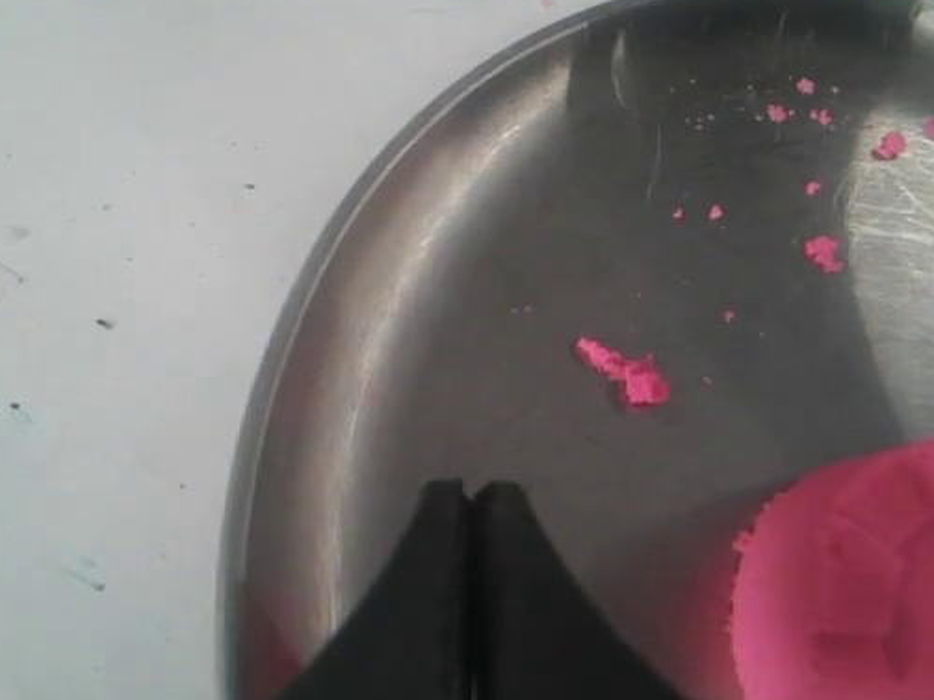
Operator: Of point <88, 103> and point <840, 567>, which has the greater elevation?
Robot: point <840, 567>
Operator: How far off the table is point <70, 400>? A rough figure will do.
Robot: 0.00 m
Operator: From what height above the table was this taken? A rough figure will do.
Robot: 0.16 m
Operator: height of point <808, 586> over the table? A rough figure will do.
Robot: 0.03 m
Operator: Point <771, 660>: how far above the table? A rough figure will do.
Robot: 0.02 m
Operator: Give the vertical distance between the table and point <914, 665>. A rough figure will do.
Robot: 0.03 m
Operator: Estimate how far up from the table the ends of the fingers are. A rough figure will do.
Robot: 0.04 m
